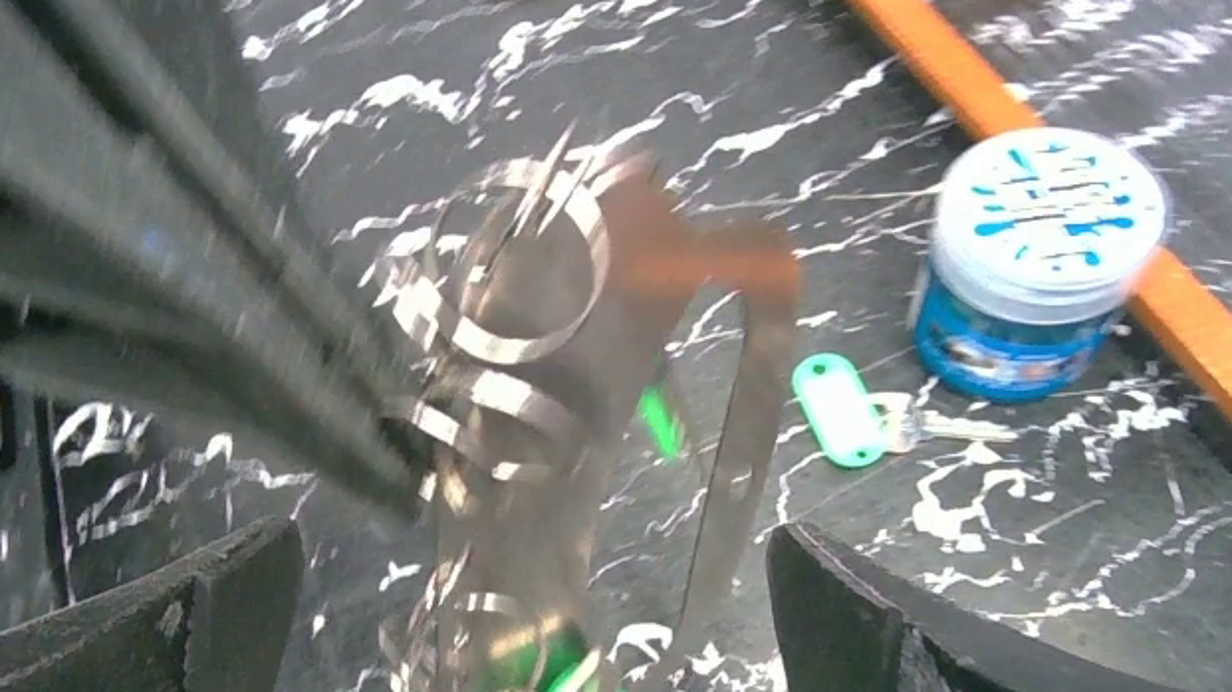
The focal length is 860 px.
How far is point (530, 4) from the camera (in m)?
0.459
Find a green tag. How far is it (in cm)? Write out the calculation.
Location: (838, 411)
Opposite edges: (809, 426), (868, 396)
Apparent size = sqrt((868 - 809)^2 + (426 - 396)^2) = 66 px
Real size: about 2.4 cm
Distance = focal length * real size / apparent size = 860 * 2.4 / 66 = 31.3 cm
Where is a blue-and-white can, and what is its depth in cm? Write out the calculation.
Location: (1048, 229)
Opposite edges: (956, 388), (1094, 135)
Apparent size = sqrt((1094 - 956)^2 + (388 - 135)^2) = 288 px
Real size: about 9.0 cm
Distance = focal length * real size / apparent size = 860 * 9.0 / 288 = 26.9 cm
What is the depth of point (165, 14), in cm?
10.5
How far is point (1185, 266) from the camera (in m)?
0.319
